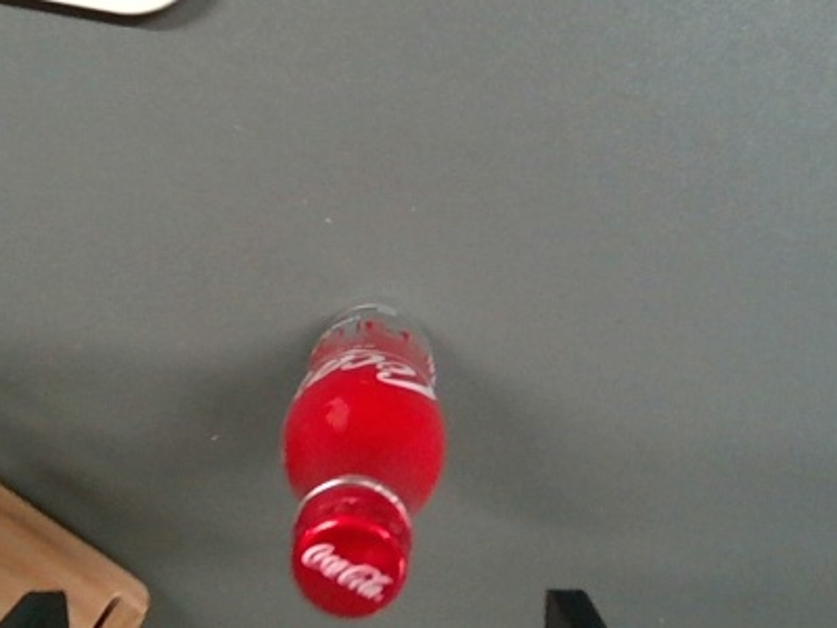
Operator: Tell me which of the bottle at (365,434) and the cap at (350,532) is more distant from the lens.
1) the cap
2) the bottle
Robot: 2
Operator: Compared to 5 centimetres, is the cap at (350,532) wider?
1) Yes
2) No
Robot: 2
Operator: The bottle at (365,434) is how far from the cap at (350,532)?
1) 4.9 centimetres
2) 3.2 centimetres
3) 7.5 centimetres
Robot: 1
